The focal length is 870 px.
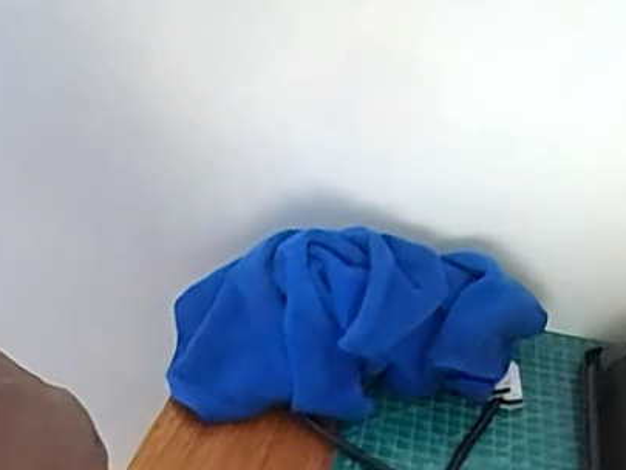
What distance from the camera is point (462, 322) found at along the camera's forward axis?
554mm

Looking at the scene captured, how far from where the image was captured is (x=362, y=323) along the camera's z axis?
557mm

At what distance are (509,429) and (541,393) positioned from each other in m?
0.053

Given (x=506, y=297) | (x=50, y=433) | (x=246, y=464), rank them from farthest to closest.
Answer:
(x=506, y=297) → (x=246, y=464) → (x=50, y=433)

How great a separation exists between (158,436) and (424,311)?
0.595 ft

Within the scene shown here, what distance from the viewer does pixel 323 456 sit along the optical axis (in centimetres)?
52.4

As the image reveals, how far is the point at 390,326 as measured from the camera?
21.77 inches

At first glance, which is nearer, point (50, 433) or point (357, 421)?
point (50, 433)

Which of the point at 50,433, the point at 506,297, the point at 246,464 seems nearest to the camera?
the point at 50,433

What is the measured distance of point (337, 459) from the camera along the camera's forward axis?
0.519m

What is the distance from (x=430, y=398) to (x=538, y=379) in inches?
3.61

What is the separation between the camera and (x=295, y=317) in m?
0.534

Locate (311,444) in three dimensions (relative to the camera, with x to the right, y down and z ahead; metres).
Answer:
(-0.001, 0.128, 0.531)

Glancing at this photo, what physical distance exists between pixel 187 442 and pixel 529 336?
259 millimetres

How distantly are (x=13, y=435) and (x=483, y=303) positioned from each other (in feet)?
1.083

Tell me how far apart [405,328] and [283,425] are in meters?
0.098

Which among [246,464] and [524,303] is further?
[524,303]

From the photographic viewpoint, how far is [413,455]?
1.752 ft

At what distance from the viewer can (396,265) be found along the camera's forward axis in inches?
22.04

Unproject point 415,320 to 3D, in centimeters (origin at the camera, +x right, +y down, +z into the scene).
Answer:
(6.5, 5.4, 55.2)

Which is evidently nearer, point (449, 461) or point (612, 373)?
point (449, 461)

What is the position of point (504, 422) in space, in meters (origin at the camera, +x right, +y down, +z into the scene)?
(0.124, 0.122, 0.568)

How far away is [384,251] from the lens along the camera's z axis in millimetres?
572
